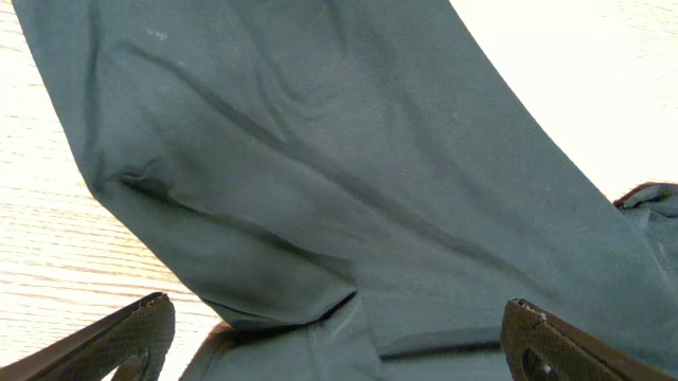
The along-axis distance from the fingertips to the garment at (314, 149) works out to 17.0 cm.
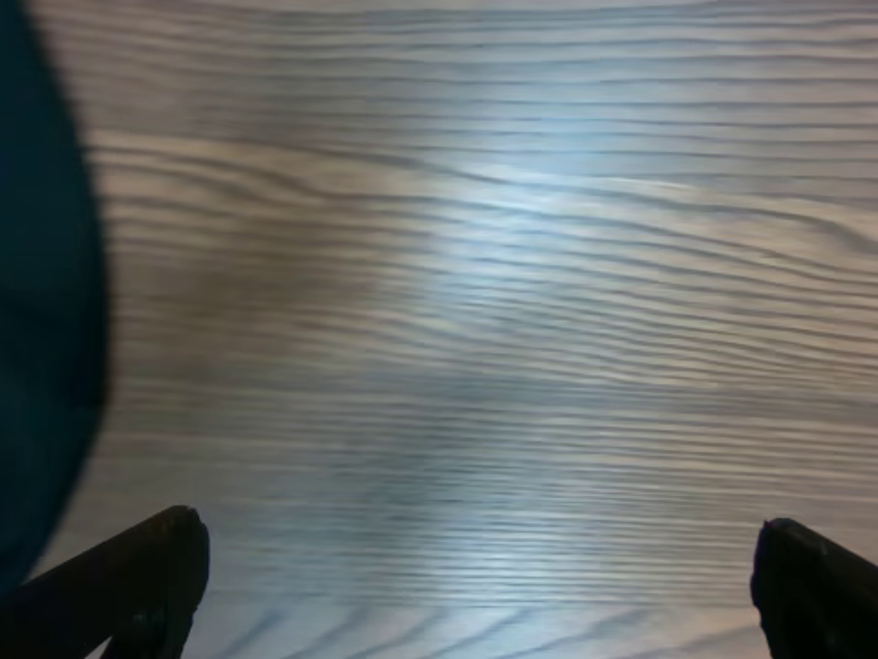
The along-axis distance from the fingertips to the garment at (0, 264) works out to 10.1 cm.
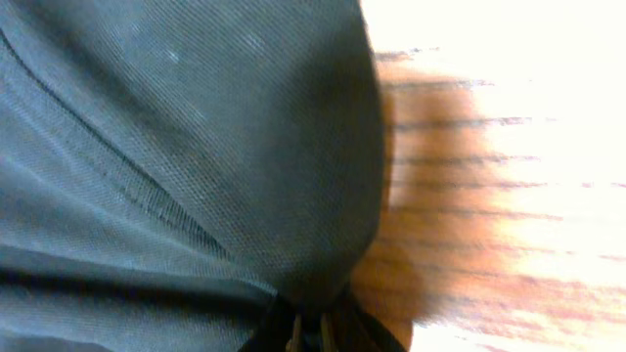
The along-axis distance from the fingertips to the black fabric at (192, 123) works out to 1.8 cm.
